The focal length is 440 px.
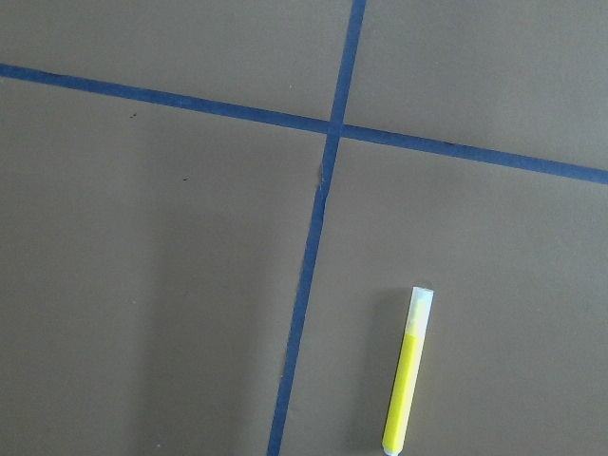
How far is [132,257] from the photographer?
35.6 cm

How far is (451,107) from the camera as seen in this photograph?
33.9 centimetres

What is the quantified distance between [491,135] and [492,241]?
8.2 centimetres

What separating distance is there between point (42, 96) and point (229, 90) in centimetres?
15.3

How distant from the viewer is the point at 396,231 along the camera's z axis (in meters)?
0.345

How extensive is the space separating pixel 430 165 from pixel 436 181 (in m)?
0.013

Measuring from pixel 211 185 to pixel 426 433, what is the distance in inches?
10.30

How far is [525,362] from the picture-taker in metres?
0.344

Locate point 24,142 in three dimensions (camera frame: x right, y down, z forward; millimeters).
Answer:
(-229, -69, 357)

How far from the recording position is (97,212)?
0.356 metres

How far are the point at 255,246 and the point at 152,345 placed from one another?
11.7 centimetres

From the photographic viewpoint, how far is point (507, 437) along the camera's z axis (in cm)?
34.7

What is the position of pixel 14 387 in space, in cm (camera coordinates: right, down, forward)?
(-24.3, 13.4, 36.5)

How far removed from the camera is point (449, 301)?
345 mm

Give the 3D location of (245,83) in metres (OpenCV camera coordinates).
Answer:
(-0.047, -0.113, 0.346)

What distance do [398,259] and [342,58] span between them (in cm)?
16.3

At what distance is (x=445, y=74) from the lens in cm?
33.8

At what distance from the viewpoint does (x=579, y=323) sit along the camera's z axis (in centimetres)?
34.1
